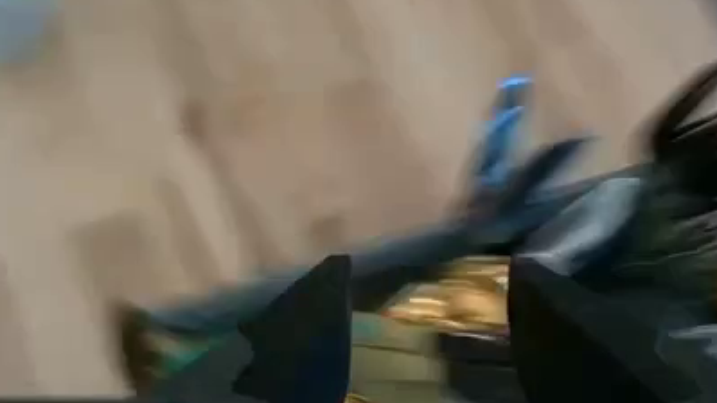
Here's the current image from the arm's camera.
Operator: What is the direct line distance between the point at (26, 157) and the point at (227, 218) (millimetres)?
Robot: It comes to 129 mm.
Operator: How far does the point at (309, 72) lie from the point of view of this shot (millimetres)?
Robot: Its depth is about 406 mm.
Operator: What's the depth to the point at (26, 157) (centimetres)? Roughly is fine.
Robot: About 37 cm.
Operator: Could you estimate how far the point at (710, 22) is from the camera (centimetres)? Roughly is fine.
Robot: 46 cm, roughly.
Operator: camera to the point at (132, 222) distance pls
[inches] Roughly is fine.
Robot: 14 in or so.
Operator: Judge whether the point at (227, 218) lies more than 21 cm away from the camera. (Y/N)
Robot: Y
